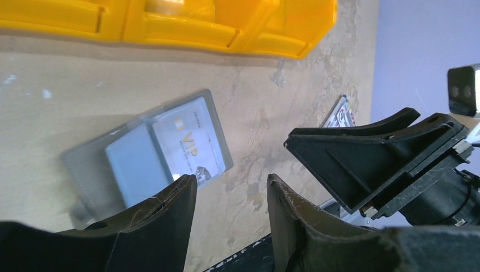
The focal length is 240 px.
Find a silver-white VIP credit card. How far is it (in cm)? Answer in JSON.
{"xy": [184, 130], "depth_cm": 25.5}
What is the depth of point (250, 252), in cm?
36.7
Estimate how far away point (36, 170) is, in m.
0.19
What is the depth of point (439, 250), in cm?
3.1
